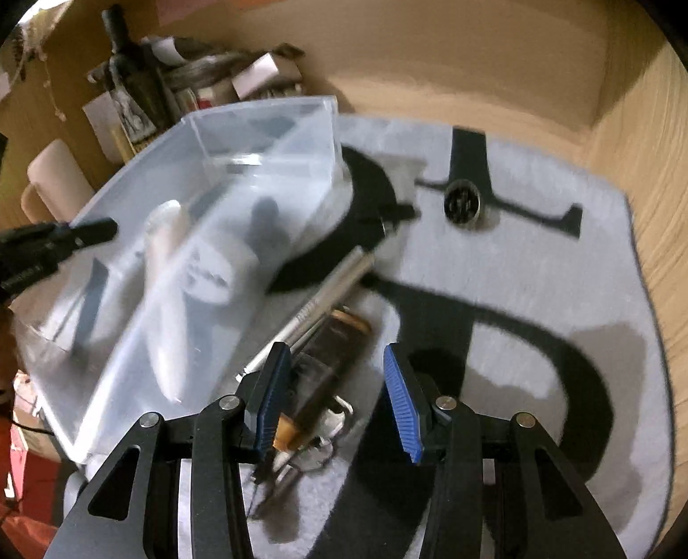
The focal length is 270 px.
real distance point (350, 240) to point (375, 335): 2.9 inches
farthest of point (164, 123) and point (352, 234): point (164, 123)
point (526, 362) depth value: 4.9 inches
less depth (point (406, 156) vs point (350, 240)): point (350, 240)
range to point (375, 335): 5.7 inches
3D dist point (352, 234) to point (526, 362): 5.6 inches
